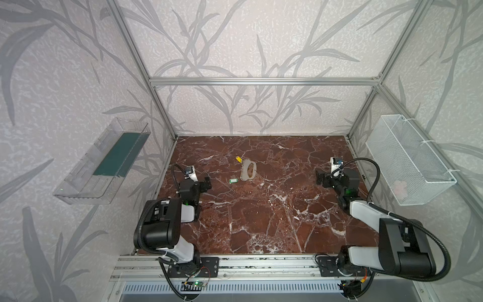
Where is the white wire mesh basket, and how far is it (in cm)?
(410, 178), 78.4 cm
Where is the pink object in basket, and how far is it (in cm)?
(399, 187), 74.7 cm
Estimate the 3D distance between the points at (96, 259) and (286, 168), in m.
0.91
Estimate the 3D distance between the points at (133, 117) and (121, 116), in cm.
8.4
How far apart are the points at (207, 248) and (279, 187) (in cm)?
45.2
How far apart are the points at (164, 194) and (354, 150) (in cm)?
118.1
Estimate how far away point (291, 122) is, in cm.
121.8
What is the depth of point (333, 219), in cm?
88.9
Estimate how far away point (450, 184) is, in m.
0.60
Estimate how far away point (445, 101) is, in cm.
66.7
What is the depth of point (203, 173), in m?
1.05
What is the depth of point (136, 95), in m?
0.90
